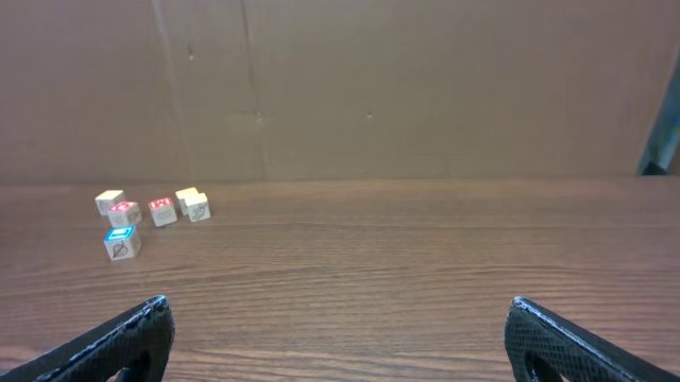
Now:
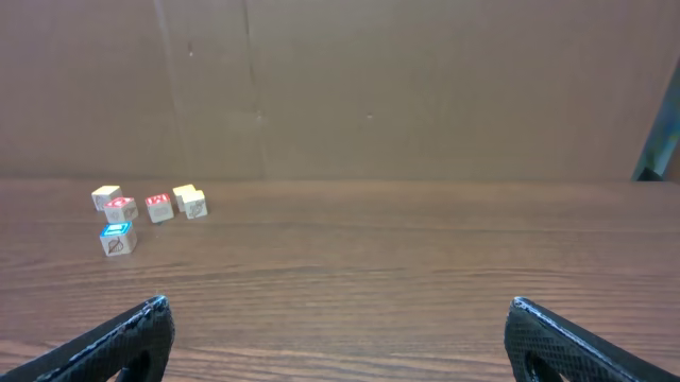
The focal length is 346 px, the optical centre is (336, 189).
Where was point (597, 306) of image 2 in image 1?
[603, 301]
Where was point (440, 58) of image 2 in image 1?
[440, 56]
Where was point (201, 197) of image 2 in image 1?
[204, 200]
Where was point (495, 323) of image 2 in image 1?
[500, 320]
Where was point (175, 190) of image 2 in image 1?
[178, 193]
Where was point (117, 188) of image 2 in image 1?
[120, 192]
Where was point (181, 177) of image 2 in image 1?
[182, 180]
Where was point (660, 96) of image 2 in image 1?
[663, 88]
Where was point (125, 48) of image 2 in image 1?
[126, 53]
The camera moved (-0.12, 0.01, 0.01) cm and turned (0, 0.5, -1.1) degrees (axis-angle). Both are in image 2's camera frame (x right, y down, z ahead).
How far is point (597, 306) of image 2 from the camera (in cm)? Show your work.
Match in image 1: (603, 301)
Lens distortion: small
Corrected for the turn = (603, 301) rotated by (0, -0.5, 1.1) degrees = (596, 305)
Disparity in x = 596 - 597 = -1 px, too small to triangulate
Estimated depth ≈ 34.4 cm
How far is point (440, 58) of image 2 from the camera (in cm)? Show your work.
Match in image 1: (440, 56)
Lens distortion: small
Corrected for the turn = (440, 56) rotated by (0, -0.5, 1.1) degrees = (439, 58)
Disparity in x = 439 - 440 = -1 px, too small to triangulate
Estimated depth ≈ 54.5 cm
